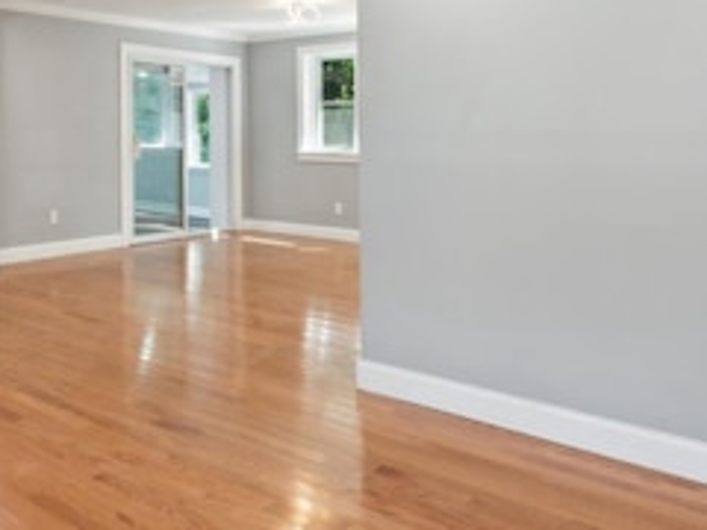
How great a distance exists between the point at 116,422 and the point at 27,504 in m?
0.72

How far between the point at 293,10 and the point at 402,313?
3652 millimetres

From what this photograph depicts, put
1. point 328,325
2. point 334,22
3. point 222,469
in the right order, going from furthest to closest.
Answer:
point 334,22 > point 328,325 > point 222,469

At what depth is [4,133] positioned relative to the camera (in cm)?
614

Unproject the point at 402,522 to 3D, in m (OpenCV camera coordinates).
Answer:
(0.10, 0.77, 2.55)

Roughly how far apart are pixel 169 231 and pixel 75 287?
2.94 m

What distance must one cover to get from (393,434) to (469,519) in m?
0.67

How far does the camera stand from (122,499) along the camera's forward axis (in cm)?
246

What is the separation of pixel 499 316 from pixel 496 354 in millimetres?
161

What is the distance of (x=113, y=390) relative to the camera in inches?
135

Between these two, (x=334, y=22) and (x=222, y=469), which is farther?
(x=334, y=22)

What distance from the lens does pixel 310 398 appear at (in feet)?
11.6

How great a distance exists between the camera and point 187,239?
26.6 feet

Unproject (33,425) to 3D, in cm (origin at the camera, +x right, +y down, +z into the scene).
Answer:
(-131, 66, 295)

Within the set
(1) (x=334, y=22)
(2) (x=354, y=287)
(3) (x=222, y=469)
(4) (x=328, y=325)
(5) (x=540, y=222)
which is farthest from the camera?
(1) (x=334, y=22)

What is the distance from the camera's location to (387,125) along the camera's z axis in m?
3.53

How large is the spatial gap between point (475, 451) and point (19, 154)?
4.98 metres

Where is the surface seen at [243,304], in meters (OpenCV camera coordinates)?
(-0.81, 0.27, 5.27)

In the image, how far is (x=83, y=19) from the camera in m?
6.72

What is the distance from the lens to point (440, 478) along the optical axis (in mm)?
2899

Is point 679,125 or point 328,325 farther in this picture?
point 328,325

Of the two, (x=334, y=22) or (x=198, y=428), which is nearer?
(x=198, y=428)

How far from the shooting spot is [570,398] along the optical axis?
333cm
